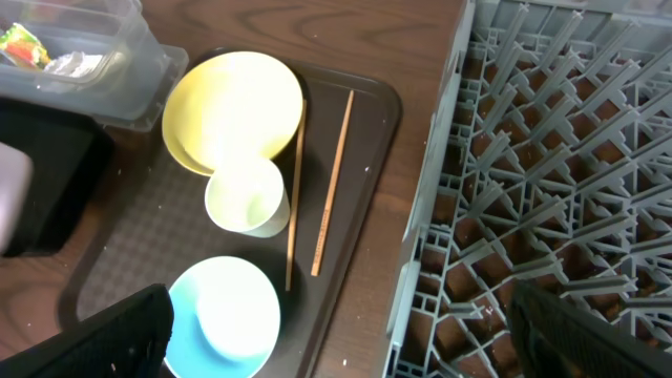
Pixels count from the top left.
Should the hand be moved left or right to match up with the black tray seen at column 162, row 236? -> left
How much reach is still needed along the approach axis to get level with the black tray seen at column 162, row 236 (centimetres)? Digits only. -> 27.2
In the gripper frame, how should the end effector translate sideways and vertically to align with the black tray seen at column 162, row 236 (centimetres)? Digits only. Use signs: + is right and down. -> (-20.6, 15.1)
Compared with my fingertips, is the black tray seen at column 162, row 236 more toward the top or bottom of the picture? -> top
